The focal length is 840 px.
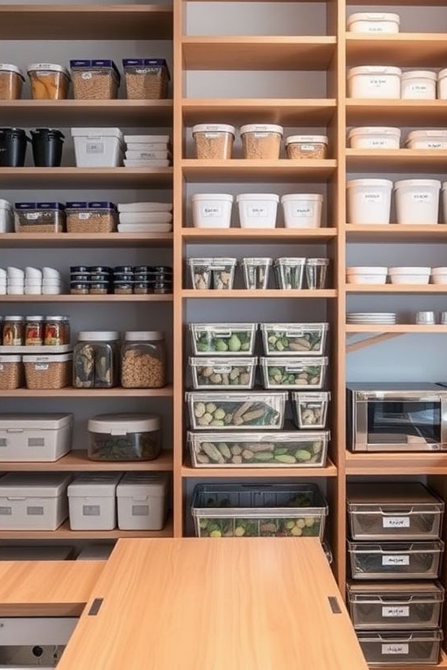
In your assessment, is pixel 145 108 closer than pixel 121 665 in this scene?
No

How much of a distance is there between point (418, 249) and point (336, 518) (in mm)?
1118

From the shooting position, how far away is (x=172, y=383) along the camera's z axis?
3.17 meters

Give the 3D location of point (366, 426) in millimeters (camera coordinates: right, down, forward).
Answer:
(503, 323, 2933)

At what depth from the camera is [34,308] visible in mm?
3355

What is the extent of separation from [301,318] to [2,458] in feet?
4.07

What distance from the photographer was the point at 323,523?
2934 millimetres

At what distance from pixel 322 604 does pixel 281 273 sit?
156 cm

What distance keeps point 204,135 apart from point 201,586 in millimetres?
1716

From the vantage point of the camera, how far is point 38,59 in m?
3.40

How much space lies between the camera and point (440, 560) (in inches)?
116

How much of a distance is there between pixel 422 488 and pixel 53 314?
5.22 ft

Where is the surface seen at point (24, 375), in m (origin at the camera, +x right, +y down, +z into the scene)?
(-0.72, 0.15, 3.10)

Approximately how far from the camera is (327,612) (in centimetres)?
159

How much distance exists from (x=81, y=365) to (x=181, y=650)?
176 cm

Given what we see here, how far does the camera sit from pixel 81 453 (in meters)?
3.23

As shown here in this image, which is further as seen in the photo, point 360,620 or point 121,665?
point 360,620

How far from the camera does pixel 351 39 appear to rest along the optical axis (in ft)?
9.63

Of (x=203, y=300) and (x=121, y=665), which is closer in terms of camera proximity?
(x=121, y=665)

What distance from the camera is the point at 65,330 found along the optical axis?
3135mm

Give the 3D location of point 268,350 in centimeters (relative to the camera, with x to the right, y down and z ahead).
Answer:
(16, 6, 298)
